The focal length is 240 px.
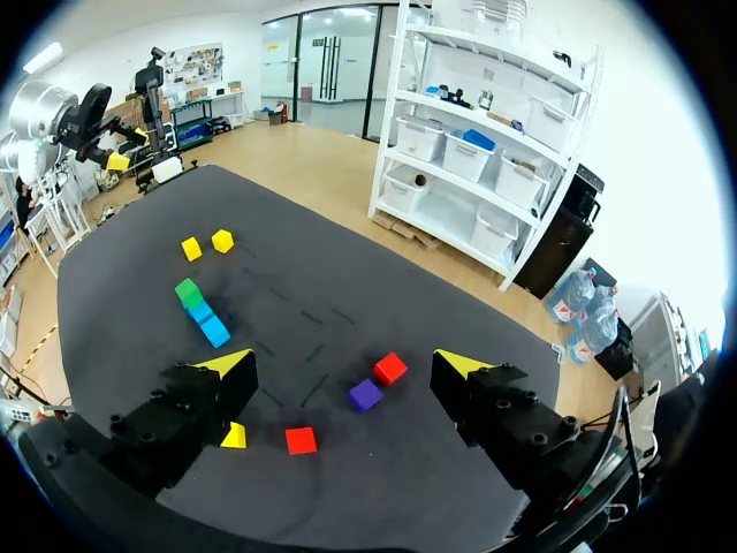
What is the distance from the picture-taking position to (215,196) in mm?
571

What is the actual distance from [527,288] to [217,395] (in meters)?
1.87

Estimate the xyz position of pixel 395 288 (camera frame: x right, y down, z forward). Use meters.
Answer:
(0.073, 0.035, 0.417)

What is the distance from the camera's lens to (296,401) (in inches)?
10.63

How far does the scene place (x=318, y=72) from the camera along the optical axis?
8.892 ft

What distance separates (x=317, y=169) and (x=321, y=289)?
2115mm

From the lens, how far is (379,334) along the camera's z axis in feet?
1.16

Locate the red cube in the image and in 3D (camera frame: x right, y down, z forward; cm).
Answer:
(390, 366), at (4.8, 12.4, 28.7)

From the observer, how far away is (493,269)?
4.587 feet

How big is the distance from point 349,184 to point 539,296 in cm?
182.6

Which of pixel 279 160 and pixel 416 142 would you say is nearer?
pixel 416 142

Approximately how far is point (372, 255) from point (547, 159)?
1.59 m

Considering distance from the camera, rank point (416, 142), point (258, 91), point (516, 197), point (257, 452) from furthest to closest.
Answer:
point (258, 91), point (416, 142), point (516, 197), point (257, 452)

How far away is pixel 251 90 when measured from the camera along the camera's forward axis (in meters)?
2.88

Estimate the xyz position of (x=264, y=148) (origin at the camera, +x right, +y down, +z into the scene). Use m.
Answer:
(-1.076, -1.461, 2.556)

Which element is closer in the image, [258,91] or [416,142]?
[416,142]

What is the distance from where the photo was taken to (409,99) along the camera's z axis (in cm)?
115.2

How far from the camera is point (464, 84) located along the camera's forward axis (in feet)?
3.88
